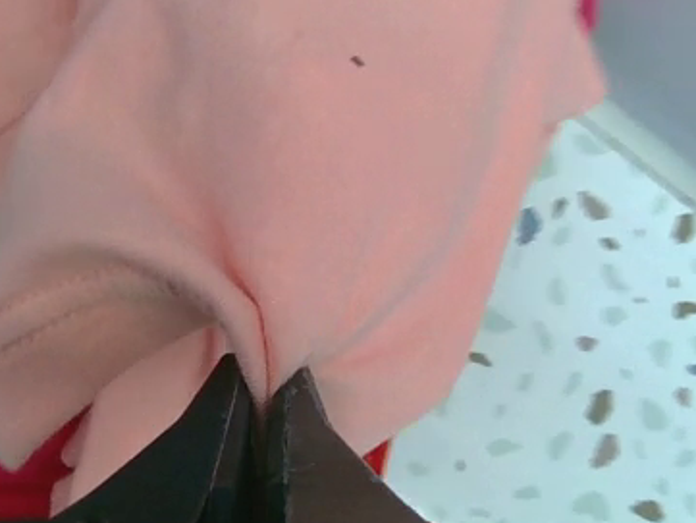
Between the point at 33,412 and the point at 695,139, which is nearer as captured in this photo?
the point at 33,412

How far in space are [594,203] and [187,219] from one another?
0.326m

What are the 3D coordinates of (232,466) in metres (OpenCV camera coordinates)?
(-0.014, 0.025, 0.091)

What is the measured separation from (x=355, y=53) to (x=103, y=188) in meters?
0.064

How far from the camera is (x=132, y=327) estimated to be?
0.153 m

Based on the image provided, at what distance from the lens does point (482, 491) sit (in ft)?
1.243

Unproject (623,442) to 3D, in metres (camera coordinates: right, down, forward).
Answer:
(0.146, 0.096, 0.408)

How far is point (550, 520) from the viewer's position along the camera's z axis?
0.388 metres

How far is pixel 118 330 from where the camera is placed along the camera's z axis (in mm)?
153

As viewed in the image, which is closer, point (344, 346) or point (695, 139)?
point (344, 346)

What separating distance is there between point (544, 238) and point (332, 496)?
34.8 centimetres

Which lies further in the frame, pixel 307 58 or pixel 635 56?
pixel 635 56

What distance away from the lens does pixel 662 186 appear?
17.33 inches

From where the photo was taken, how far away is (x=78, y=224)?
144 mm

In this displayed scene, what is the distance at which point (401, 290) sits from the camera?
0.163m

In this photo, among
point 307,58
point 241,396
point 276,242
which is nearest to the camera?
point 241,396

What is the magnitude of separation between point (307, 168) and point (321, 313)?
0.030 meters

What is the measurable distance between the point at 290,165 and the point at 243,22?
0.036 metres

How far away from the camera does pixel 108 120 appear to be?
0.512 feet

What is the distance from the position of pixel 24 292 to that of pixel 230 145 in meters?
0.051

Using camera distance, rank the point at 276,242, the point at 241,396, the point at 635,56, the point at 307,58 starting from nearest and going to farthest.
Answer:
the point at 241,396
the point at 276,242
the point at 307,58
the point at 635,56

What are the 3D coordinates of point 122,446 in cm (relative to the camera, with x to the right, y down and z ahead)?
(-4.8, 3.9, 15.8)

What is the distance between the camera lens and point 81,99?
0.158m
